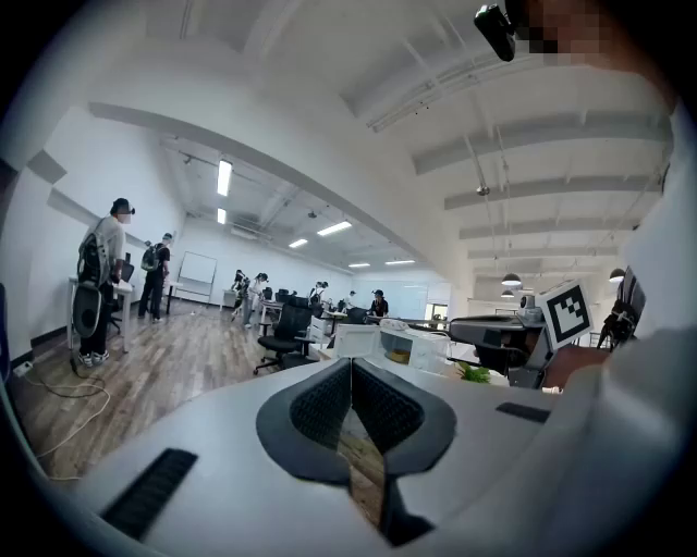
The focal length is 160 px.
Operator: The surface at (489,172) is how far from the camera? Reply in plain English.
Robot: 2.25 metres or so.
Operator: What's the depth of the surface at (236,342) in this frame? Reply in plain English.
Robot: About 2.63 metres from the camera.
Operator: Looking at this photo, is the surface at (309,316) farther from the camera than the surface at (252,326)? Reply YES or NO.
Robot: NO
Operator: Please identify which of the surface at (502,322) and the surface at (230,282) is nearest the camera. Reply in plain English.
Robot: The surface at (502,322) is closer.
